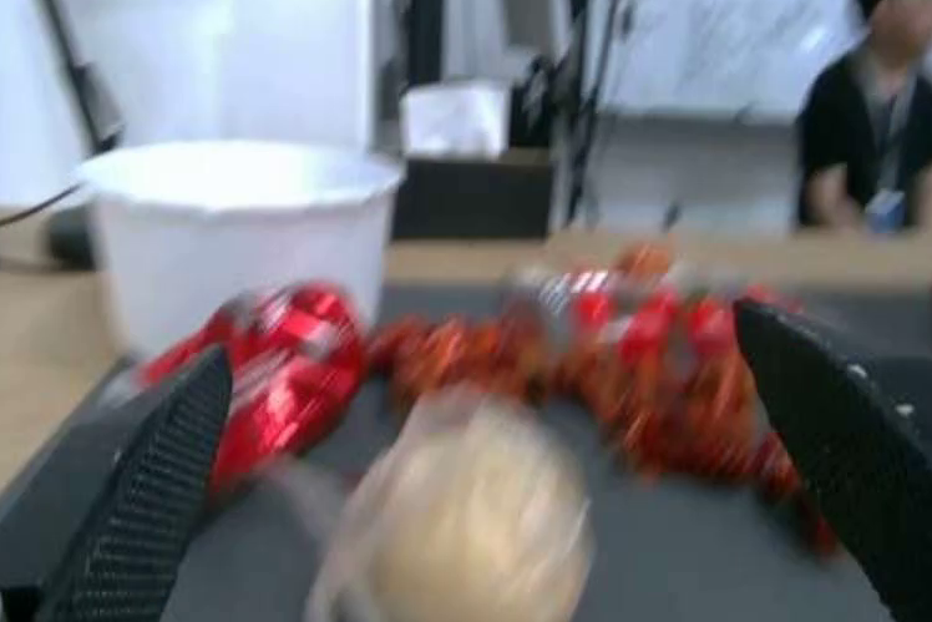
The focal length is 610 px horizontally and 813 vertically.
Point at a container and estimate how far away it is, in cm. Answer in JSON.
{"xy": [206, 222], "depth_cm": 37.0}
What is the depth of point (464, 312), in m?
0.52
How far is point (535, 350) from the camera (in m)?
0.39
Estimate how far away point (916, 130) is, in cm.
199.6
